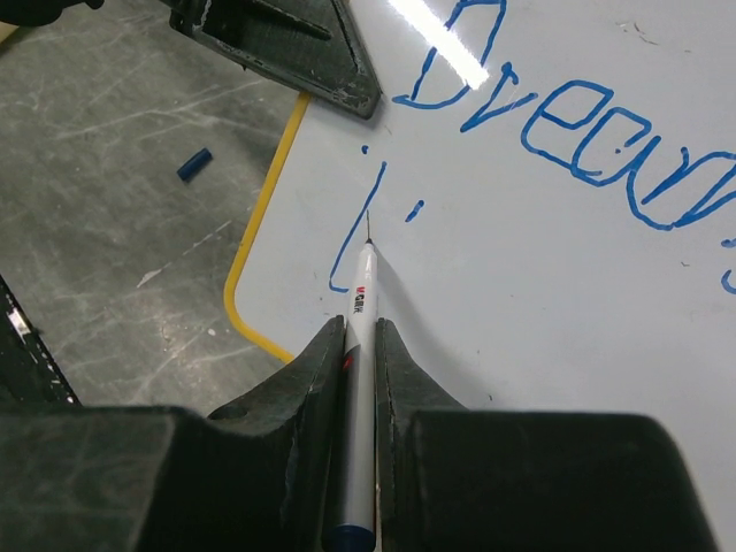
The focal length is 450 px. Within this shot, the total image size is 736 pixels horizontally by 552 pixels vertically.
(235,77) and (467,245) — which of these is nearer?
(467,245)

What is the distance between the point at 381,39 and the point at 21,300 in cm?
45.4

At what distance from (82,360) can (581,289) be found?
450 millimetres

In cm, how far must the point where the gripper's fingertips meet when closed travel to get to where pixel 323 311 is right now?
6.5

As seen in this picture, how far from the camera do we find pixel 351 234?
0.201 m

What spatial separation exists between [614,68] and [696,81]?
0.027 m

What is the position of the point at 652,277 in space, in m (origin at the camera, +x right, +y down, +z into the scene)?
(0.102, 0.001, 0.165)

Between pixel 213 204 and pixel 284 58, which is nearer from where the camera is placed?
pixel 284 58

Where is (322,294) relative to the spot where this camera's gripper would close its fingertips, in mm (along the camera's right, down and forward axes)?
(-20, -9, 61)

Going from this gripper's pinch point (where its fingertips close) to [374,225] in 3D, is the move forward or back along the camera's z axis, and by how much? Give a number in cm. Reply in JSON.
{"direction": "forward", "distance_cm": 4.9}

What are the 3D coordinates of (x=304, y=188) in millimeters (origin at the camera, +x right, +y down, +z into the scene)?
(-33, -39, 207)

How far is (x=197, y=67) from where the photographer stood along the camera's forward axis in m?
0.513

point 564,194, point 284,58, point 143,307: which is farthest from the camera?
point 143,307

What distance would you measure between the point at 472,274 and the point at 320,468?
0.117m

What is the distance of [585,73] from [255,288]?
0.168 meters

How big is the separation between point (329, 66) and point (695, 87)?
136 millimetres

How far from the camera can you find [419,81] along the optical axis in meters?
0.185

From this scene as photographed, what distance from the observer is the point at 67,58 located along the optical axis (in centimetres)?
51.2

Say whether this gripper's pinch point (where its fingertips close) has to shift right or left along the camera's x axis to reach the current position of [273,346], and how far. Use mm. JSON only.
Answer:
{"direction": "left", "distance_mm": 45}

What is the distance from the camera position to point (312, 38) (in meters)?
0.189

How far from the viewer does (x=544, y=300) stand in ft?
0.586

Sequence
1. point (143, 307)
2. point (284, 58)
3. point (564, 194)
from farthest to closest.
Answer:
1. point (143, 307)
2. point (284, 58)
3. point (564, 194)

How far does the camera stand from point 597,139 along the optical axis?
0.166 m

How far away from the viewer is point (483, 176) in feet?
0.596

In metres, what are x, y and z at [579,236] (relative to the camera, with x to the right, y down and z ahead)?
(0.077, -0.014, 0.172)

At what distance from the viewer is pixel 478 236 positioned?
0.185 meters
